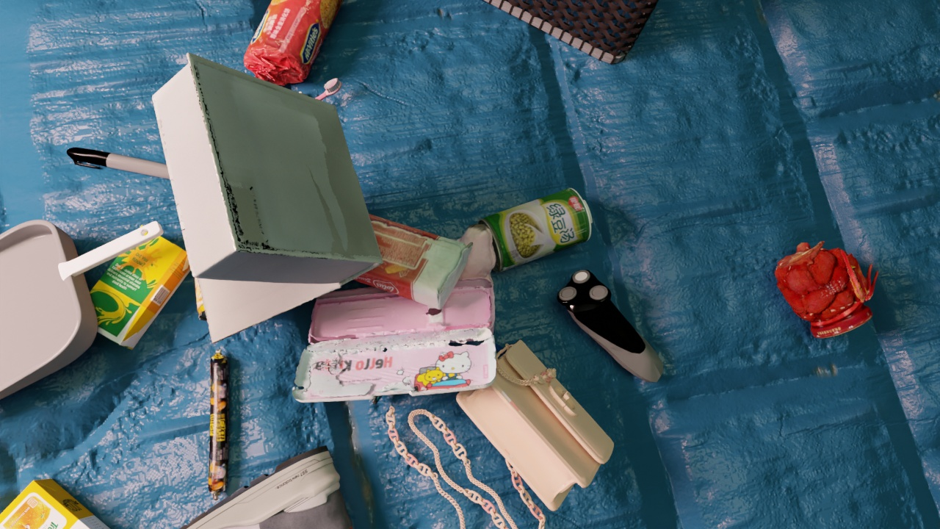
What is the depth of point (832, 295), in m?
0.768
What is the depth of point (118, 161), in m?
0.756
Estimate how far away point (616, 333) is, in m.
0.757
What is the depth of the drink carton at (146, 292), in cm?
72.0
